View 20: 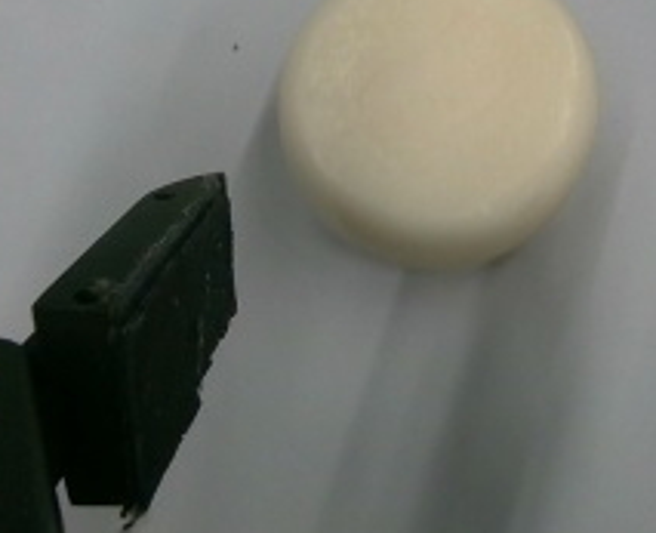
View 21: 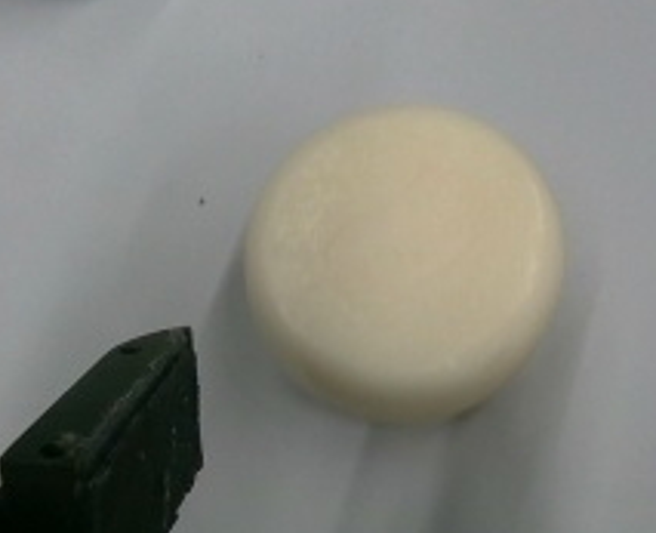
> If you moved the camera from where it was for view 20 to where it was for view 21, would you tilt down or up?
up
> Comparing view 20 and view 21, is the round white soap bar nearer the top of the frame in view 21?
no
